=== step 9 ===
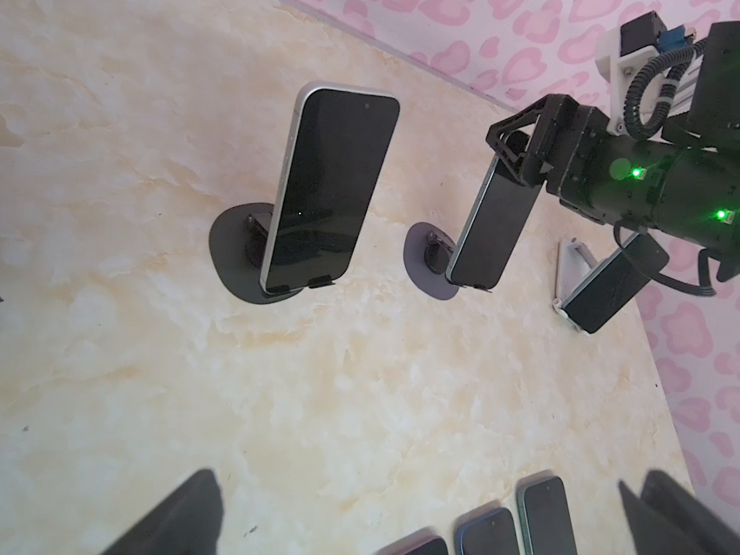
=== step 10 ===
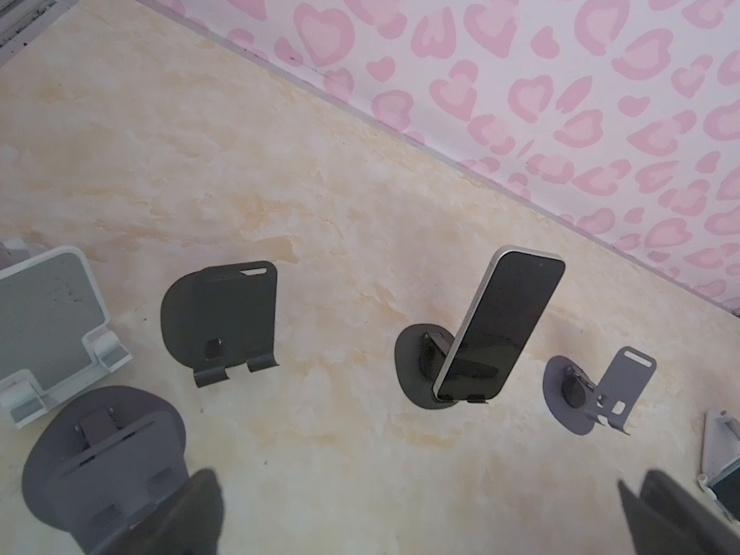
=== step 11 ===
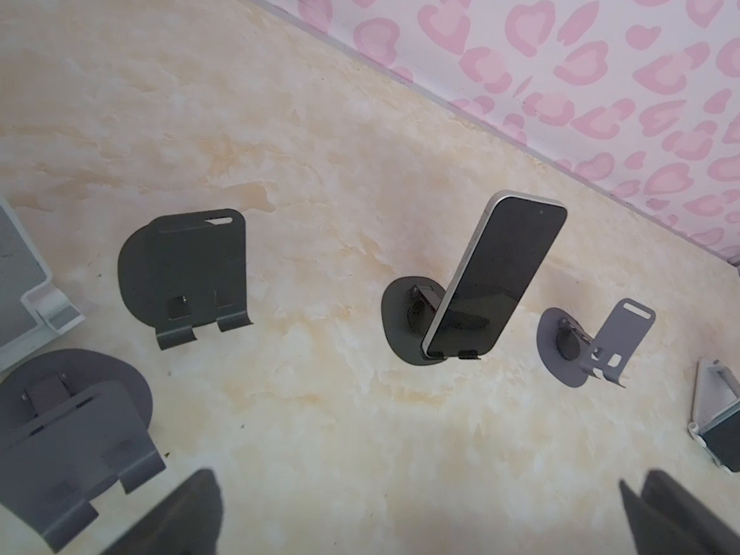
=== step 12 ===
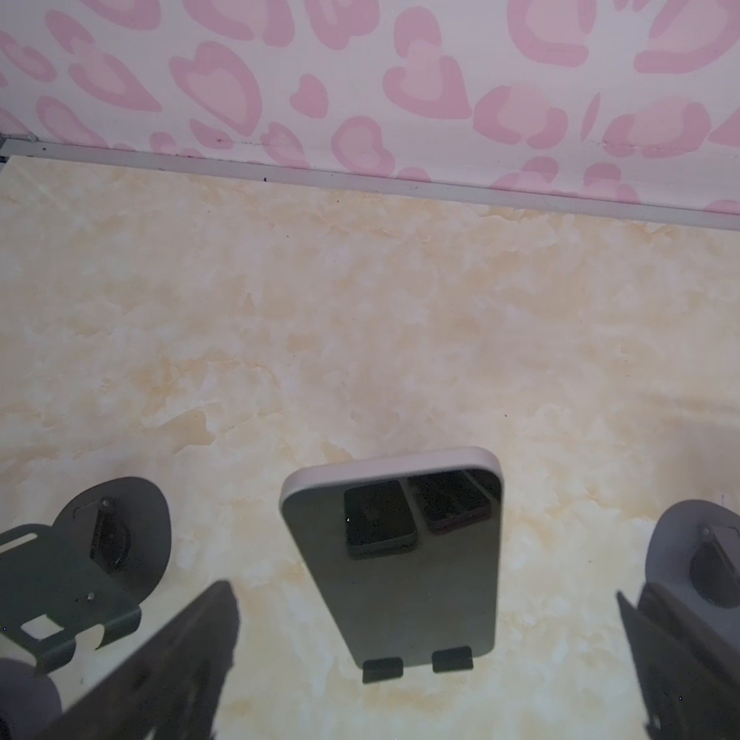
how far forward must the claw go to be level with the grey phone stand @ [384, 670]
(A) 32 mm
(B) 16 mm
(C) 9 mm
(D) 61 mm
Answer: (D) 61 mm
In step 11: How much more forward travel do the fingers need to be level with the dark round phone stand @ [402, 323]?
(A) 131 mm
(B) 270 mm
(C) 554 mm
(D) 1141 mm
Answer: (B) 270 mm
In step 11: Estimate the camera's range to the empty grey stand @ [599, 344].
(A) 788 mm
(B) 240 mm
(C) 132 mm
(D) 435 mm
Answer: (D) 435 mm
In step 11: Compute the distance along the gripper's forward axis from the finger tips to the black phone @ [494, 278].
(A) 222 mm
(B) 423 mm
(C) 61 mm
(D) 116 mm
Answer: (A) 222 mm
